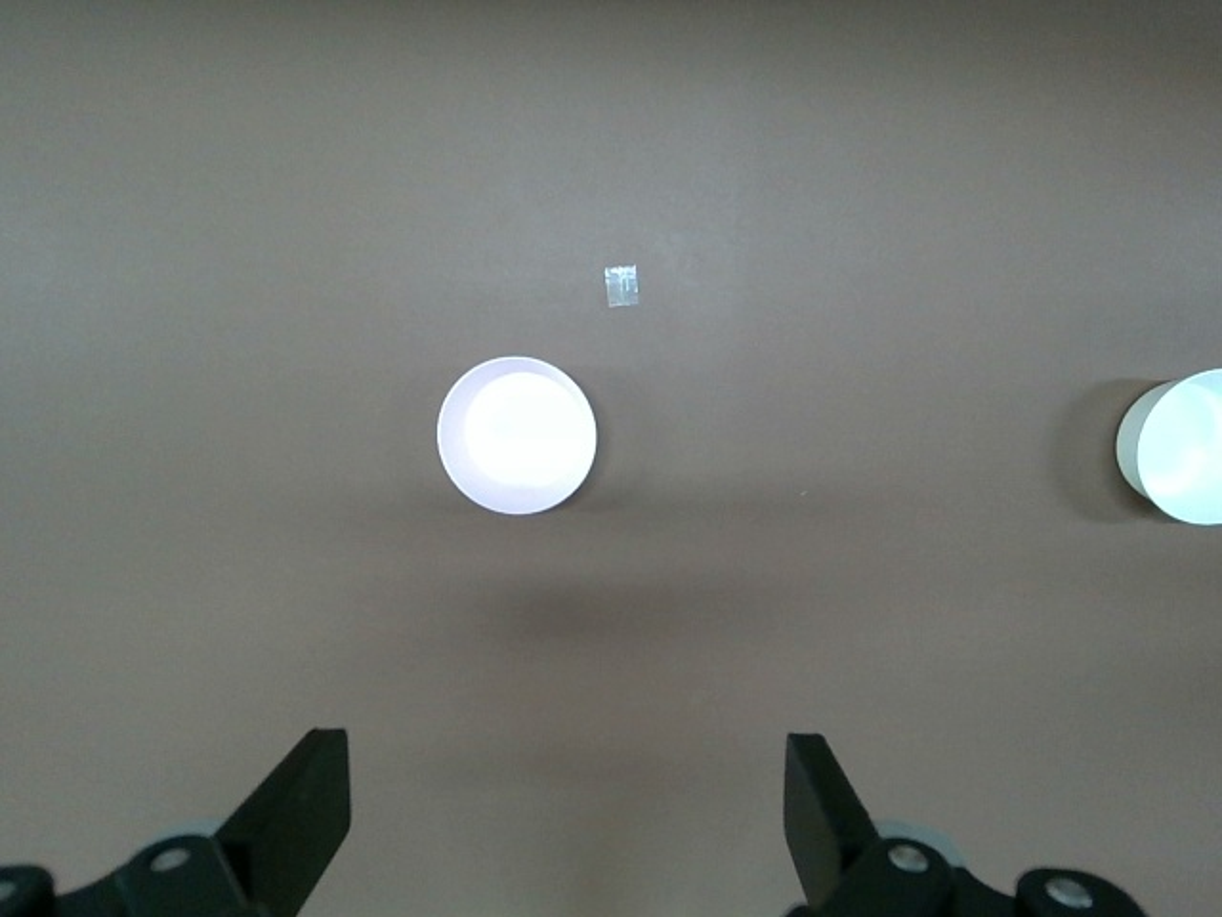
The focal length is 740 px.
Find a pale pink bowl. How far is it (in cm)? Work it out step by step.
Location: (516, 434)
Endpoints: (459, 378), (574, 493)
Span in the image = sqrt((574 - 459)^2 + (493 - 378)^2) = 163 px
Actual span ≈ 12.6 cm
Depth = focal length * actual span / span in the image = 740 * 12.6 / 163 = 57.2 cm
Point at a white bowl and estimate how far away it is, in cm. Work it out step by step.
Location: (1177, 449)
Endpoints: (1168, 383), (1168, 516)
Span in the image = 516 - 383 = 133 px
Actual span ≈ 10.6 cm
Depth = focal length * actual span / span in the image = 740 * 10.6 / 133 = 59.0 cm
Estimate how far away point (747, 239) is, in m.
0.570
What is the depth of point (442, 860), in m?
0.658
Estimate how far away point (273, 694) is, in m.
0.634
